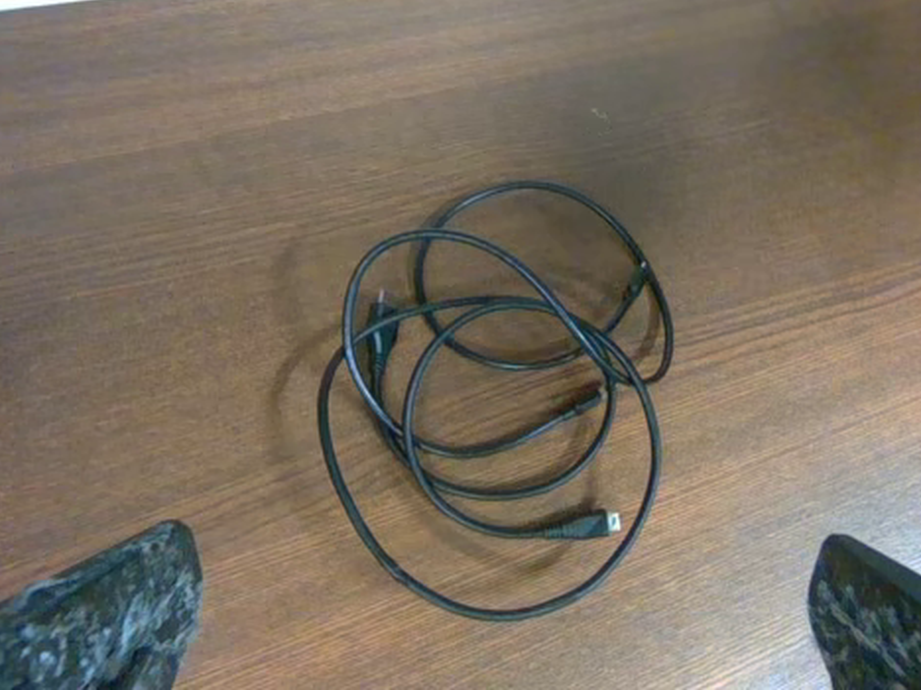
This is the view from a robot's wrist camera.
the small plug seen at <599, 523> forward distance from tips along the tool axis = 0.21 metres
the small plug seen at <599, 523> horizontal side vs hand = right
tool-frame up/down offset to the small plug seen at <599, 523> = down by 0.19 metres
